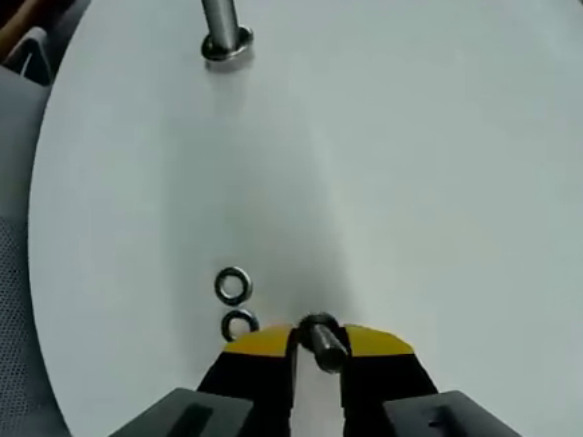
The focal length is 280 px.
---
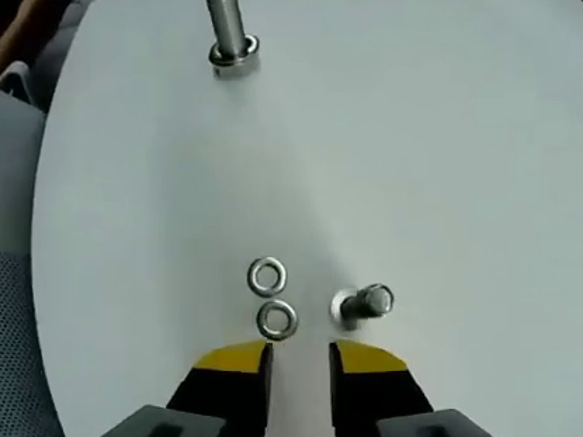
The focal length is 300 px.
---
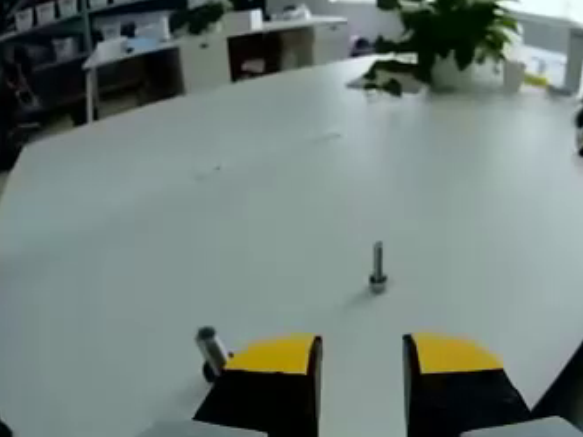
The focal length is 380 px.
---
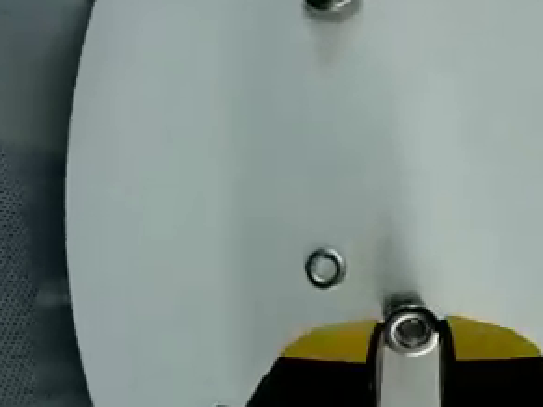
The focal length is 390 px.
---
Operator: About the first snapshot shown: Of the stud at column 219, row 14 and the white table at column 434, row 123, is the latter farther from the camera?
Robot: yes
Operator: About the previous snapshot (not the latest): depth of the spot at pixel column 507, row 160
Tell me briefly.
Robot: Close to 22.8 in.
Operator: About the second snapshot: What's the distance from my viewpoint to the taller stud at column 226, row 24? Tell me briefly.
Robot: About 6.1 in.
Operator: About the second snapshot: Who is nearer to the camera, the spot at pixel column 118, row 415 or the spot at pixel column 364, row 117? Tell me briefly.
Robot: Should be the spot at pixel column 118, row 415.
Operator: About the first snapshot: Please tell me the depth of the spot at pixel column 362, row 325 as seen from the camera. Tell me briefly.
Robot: 5.2 in.
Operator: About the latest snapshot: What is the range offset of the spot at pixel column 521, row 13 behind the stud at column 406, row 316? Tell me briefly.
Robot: Roughly 2.4 in farther from the camera.
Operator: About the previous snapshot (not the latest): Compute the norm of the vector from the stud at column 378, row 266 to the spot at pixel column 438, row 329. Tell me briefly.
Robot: Around 3.5 in.
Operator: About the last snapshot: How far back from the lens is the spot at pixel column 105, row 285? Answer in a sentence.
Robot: It's about 8.6 in away.
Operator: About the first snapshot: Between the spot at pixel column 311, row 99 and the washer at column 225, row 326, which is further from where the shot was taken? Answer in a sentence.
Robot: It would be the spot at pixel column 311, row 99.
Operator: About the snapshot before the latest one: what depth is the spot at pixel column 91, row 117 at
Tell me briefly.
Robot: 106.6 in from the camera.
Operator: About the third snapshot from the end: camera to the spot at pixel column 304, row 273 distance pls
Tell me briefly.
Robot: Somewhere near 5.5 in.
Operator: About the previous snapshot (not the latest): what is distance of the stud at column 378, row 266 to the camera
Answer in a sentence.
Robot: The stud at column 378, row 266 sits about 14.5 in away.
